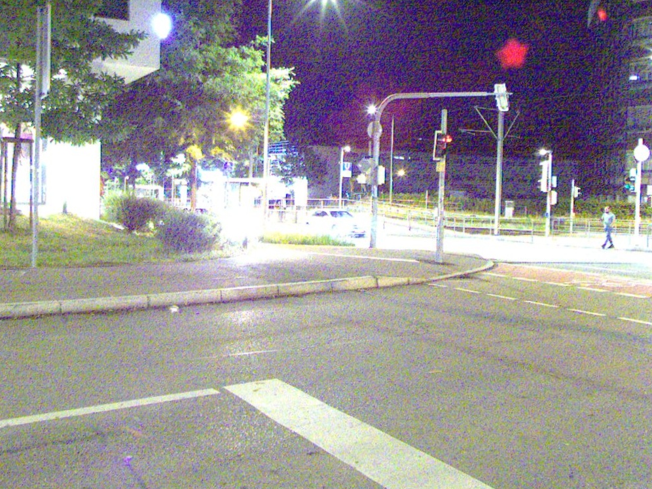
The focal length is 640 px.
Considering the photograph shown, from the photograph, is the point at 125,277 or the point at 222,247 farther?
the point at 222,247

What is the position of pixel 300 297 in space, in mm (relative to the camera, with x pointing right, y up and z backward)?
(-372, -686, -8857)

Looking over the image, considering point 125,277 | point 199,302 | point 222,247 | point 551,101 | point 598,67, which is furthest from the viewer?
point 598,67

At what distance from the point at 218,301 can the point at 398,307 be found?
230 cm

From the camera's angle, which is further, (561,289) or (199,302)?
(561,289)

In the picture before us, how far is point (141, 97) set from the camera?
3391 centimetres

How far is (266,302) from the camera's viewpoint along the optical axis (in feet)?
27.1

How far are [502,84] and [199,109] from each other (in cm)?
1291

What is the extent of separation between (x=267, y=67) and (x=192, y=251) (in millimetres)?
22049

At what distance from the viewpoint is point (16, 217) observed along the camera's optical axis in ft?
48.8

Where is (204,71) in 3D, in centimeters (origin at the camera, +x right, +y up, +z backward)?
(-572, 783, -2941)

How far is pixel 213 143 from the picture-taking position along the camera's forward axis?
3042 cm

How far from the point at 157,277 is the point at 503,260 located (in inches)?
378

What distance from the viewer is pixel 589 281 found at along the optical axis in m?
12.3

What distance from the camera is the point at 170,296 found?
8133 mm

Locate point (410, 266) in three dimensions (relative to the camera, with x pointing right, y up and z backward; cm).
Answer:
(160, -41, -1319)

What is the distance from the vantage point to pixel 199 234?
12.3m

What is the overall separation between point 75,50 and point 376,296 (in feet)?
28.4

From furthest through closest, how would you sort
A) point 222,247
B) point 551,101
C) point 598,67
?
point 598,67 > point 551,101 > point 222,247

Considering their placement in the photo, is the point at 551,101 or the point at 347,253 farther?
the point at 551,101

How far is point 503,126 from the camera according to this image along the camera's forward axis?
40.2 m

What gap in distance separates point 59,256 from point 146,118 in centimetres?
2409

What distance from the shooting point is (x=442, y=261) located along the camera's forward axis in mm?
14349
